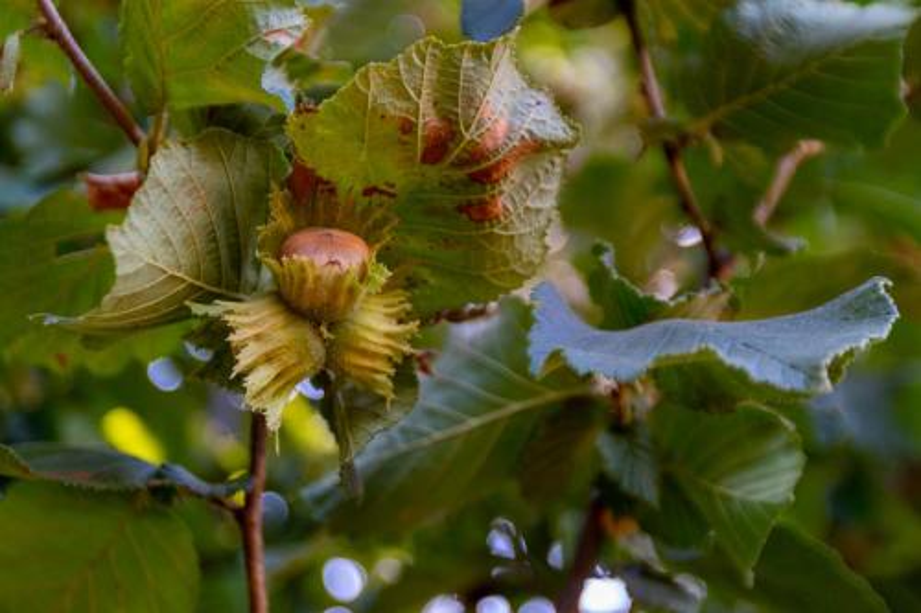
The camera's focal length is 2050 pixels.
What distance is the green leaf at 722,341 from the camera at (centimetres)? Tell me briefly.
The green leaf at 722,341 sits about 39.1 centimetres away.

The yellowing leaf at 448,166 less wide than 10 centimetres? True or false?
true

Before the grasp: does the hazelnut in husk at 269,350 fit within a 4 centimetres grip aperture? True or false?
true

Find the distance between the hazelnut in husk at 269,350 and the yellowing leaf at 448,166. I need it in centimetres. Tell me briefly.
Best guess: 5.3 centimetres.

